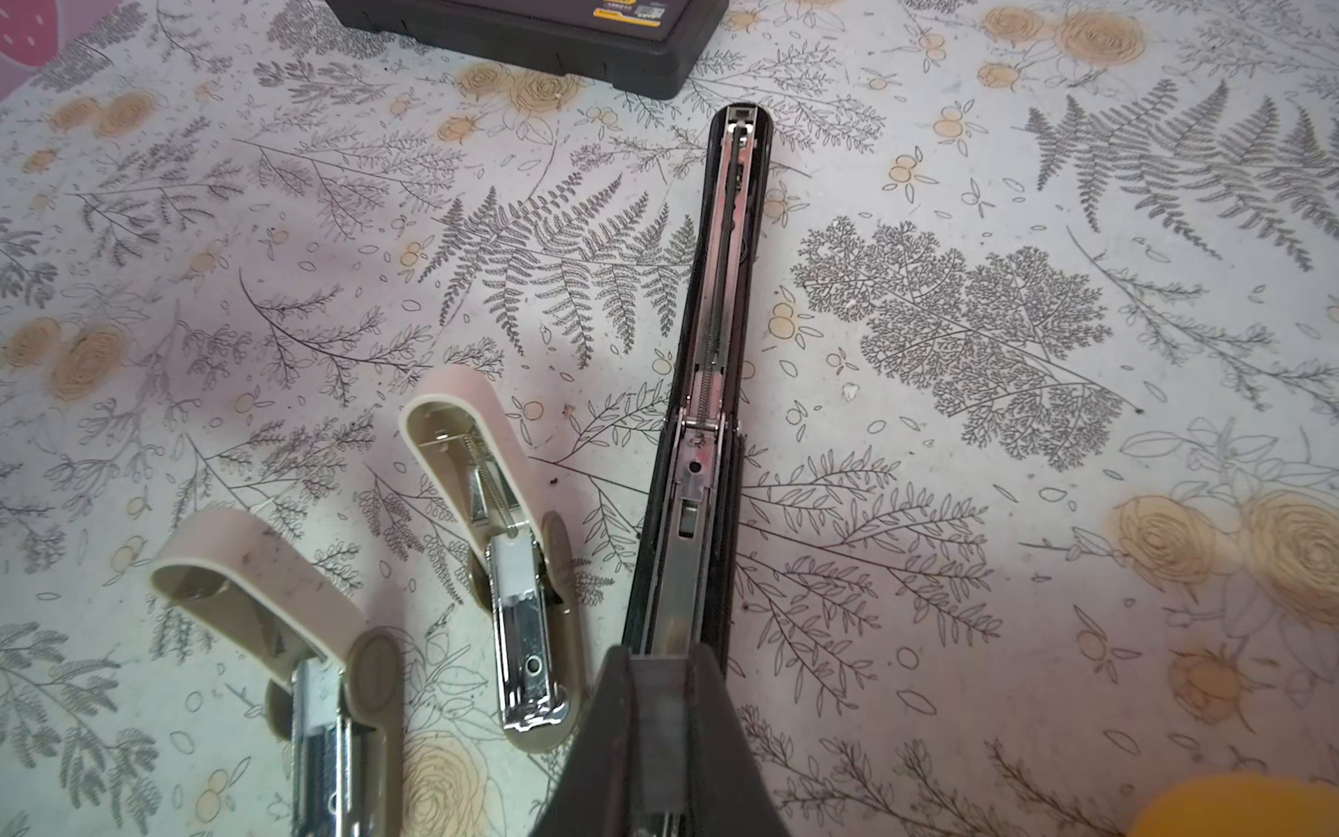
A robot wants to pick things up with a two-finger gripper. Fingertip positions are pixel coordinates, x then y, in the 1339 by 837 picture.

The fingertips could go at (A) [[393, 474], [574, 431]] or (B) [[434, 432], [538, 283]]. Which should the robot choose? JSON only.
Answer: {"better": "A", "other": "finger_hits_object"}

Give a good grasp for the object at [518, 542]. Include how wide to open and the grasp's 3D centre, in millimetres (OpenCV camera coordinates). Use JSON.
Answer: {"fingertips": [[469, 596], [586, 577]], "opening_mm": 40, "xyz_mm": [-44, 56, 156]}

